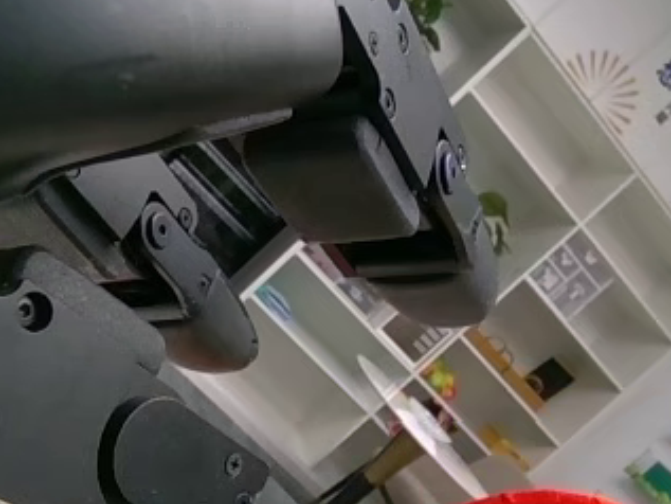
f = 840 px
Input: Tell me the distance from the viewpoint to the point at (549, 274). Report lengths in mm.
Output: 3724 mm.
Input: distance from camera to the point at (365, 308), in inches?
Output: 144.4 in.
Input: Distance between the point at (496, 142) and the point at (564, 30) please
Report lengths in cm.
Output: 51.1 cm.
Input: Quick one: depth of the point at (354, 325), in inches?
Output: 143.6 in.
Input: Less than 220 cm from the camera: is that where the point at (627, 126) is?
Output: No.
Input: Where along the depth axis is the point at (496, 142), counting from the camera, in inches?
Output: 140.6 in.
